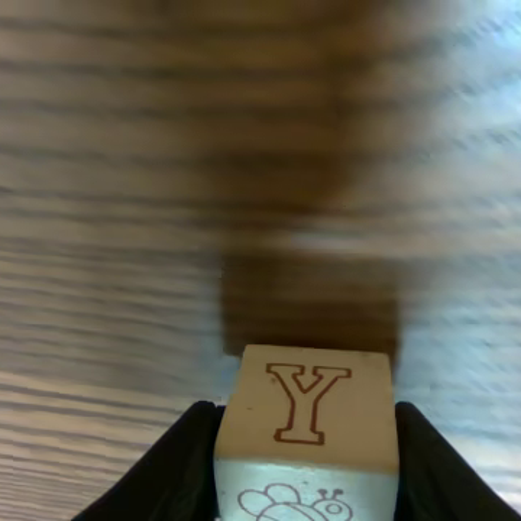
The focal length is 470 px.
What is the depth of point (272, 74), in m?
0.077
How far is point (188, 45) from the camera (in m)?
0.077
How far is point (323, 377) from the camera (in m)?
0.092
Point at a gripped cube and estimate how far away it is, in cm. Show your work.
Pixel: (306, 449)
Edges: (219, 433), (395, 433)
Span in the image = 395 − 219 = 176 px
Physical span ≈ 3.0 cm
Depth = focal length × physical span / span in the image = 470 × 3.0 / 176 = 8.0 cm
